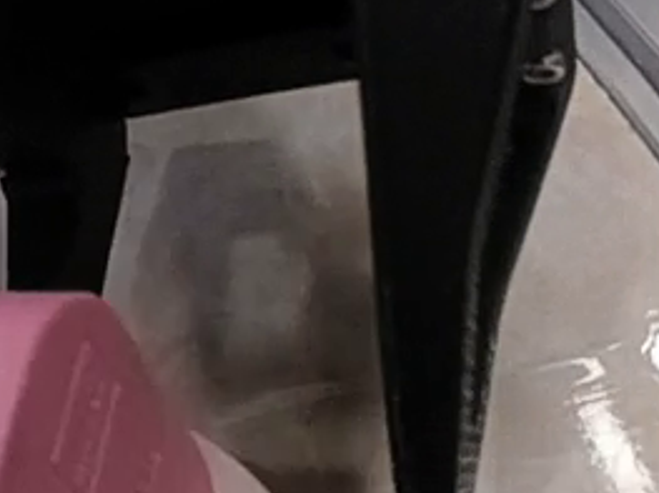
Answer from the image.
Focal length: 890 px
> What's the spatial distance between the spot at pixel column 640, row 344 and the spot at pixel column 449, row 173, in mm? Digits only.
95
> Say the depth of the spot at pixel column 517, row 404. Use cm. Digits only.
15.6
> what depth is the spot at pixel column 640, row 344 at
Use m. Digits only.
0.160
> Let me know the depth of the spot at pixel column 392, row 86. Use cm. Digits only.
8.2
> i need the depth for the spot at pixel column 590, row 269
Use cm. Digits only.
17.4
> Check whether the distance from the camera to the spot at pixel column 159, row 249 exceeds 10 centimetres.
Yes
